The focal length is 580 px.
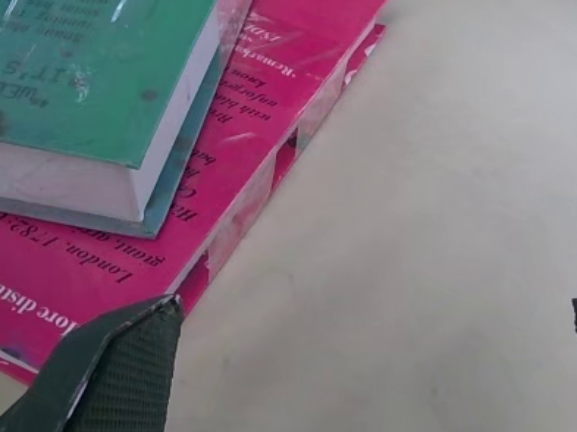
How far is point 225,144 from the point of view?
0.174 m

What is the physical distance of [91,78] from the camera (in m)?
0.153

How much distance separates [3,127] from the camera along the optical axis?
141 mm

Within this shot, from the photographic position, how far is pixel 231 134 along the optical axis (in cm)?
17.6

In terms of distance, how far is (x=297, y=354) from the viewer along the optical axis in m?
0.144

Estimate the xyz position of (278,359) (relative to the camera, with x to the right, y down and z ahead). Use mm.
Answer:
(-3, 36, 144)

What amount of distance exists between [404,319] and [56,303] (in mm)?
87

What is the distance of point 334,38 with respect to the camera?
0.204 m

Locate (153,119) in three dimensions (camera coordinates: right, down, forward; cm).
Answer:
(-3.3, -2.3, 14.6)

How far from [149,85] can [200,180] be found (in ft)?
0.094

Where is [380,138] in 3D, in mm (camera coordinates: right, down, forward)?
(30, -25, 191)

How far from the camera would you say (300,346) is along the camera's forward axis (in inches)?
5.74

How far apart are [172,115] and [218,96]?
0.108 ft

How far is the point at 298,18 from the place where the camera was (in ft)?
0.688

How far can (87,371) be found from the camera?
6.8 cm

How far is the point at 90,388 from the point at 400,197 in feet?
0.417

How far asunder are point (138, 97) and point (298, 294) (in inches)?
2.55

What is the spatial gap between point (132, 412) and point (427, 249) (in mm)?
110
